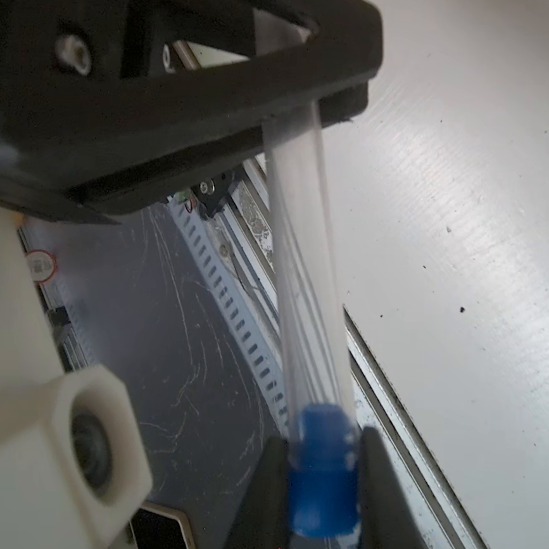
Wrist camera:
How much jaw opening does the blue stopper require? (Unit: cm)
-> 1.3 cm
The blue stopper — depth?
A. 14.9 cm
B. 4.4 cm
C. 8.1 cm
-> C
